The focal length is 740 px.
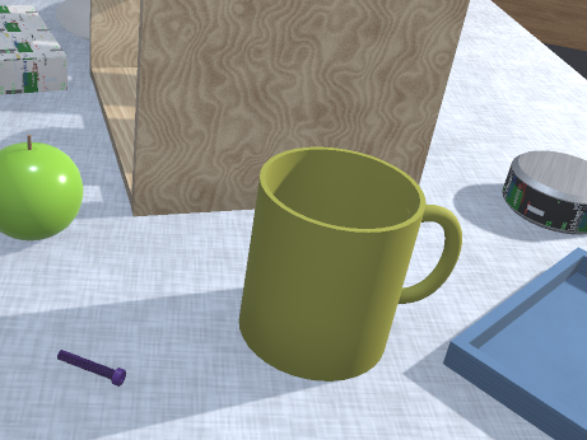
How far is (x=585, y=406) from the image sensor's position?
1.430 ft

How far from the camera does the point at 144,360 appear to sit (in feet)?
1.353

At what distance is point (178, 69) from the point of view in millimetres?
482

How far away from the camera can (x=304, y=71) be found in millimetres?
516

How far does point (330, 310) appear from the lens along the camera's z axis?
395mm

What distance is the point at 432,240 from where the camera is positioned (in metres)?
0.567

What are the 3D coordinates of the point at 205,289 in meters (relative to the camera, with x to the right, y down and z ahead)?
(-0.057, 0.045, 0.475)

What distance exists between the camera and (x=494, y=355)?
0.461m

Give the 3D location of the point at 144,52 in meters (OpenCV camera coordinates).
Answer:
(-0.096, -0.108, 0.467)

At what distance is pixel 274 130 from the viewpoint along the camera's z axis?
1.750 feet

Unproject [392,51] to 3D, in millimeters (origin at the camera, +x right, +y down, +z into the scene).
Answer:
(70, -121, 531)

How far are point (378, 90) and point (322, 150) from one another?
12.6cm

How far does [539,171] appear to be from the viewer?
2.021 feet
